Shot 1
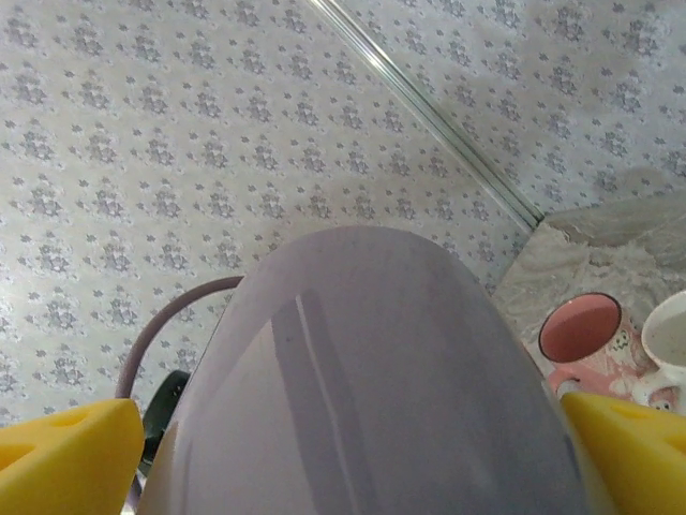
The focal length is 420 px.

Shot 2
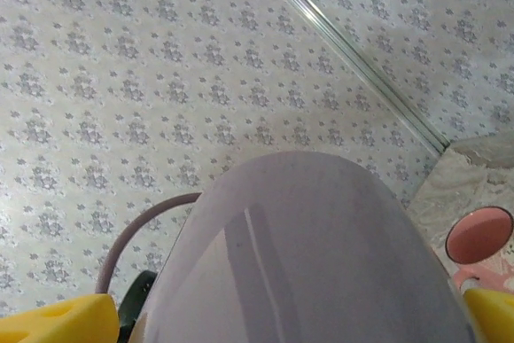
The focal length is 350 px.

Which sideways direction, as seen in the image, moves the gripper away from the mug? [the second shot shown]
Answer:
left
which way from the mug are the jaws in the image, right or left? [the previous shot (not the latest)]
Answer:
left
